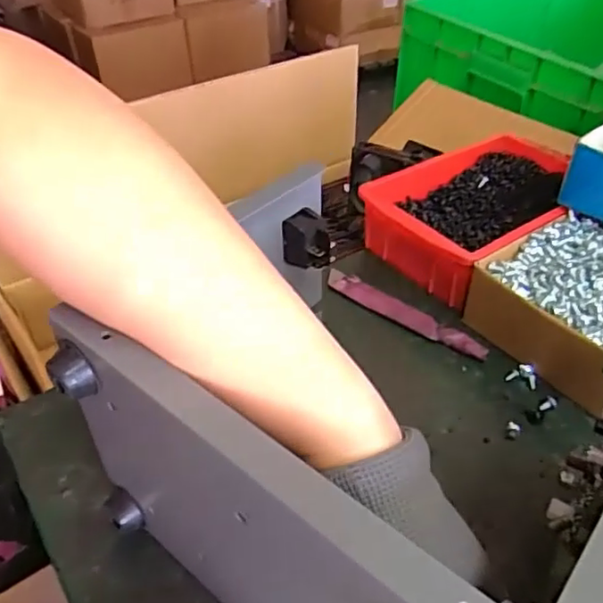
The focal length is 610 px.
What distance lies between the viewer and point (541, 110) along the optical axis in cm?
90.6

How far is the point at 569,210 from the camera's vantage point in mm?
479

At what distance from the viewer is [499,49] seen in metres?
0.919

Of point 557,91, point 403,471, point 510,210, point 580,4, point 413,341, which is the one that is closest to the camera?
point 403,471

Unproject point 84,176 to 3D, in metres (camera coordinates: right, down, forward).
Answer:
(-0.078, -0.045, 0.217)

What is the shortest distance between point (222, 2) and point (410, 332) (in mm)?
2176

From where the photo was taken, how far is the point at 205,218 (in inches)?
9.29

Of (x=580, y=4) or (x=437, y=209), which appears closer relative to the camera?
(x=437, y=209)

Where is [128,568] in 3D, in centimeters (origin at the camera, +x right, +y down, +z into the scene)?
(-9.2, 14.3, 32.5)

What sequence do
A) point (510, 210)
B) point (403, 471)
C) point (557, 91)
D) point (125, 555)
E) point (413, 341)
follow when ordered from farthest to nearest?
point (557, 91) > point (510, 210) > point (413, 341) > point (125, 555) > point (403, 471)

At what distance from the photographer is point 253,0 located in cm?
236.0

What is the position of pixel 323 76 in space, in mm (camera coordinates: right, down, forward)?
(29, -304, 817)

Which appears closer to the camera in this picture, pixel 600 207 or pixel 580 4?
pixel 600 207

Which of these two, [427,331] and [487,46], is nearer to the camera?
[427,331]

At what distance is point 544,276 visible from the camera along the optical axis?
1.424ft

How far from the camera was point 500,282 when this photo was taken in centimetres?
42.8

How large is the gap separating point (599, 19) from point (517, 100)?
54.9 cm

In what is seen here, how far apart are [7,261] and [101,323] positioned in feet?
1.694

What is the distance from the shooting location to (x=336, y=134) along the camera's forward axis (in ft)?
2.928

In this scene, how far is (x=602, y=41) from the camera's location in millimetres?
1326

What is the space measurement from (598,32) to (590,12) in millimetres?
55

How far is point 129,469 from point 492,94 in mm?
860

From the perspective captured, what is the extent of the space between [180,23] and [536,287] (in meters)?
2.202
